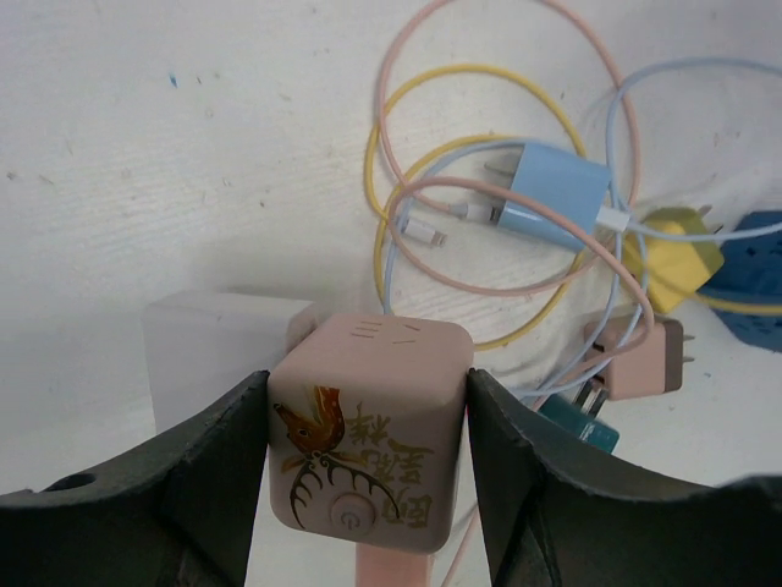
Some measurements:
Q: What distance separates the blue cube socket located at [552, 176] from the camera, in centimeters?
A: 22.0
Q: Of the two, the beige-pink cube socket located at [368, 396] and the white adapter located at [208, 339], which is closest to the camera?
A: beige-pink cube socket
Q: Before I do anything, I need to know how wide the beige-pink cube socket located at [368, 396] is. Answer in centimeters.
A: 5.3
